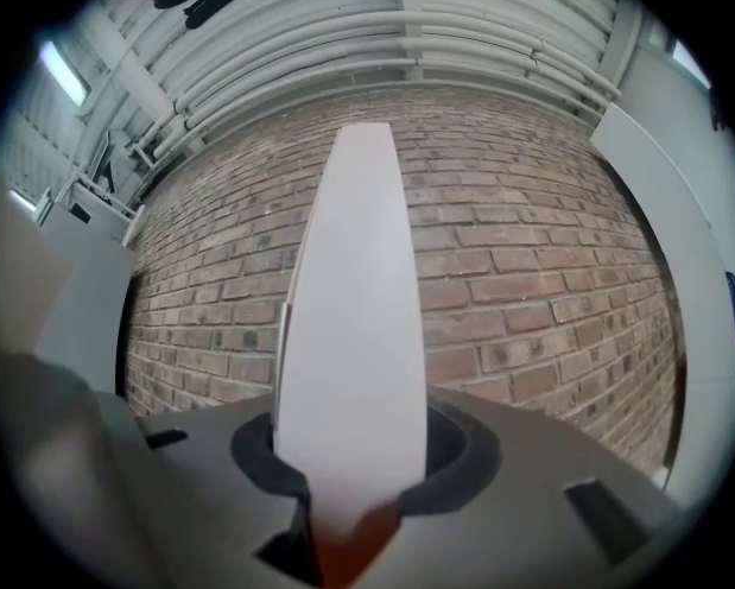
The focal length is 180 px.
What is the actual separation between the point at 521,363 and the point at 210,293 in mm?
694

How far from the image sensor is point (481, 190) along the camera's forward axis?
1.170 feet

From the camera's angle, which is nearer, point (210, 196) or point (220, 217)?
point (220, 217)

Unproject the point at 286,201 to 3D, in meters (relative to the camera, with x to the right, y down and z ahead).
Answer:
(-0.217, -0.251, 0.429)

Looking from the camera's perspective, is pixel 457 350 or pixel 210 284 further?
pixel 210 284

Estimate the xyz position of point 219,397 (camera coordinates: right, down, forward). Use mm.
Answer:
(-325, 225, 293)

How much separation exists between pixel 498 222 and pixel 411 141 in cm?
36.4

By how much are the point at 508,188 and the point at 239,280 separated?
2.318 ft

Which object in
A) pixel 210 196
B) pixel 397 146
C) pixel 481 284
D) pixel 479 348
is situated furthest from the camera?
pixel 210 196

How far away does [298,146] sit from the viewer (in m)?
0.524

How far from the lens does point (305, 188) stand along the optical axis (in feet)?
1.421

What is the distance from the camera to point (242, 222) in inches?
17.15

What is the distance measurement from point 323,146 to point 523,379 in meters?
0.806

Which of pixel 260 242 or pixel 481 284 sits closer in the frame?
pixel 481 284

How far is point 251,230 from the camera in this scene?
0.419 meters

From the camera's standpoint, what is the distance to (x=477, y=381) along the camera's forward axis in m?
0.246

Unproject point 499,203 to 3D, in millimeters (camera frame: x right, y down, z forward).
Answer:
(308, -213, 339)

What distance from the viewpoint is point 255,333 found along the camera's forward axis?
32.6cm

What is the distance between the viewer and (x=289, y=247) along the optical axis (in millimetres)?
377

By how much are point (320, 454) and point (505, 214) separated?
0.492 metres

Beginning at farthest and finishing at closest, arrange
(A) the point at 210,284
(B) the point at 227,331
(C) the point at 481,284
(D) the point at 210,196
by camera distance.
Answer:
1. (D) the point at 210,196
2. (A) the point at 210,284
3. (B) the point at 227,331
4. (C) the point at 481,284

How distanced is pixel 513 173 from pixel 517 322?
0.426 metres

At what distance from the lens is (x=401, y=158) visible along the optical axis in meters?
0.421
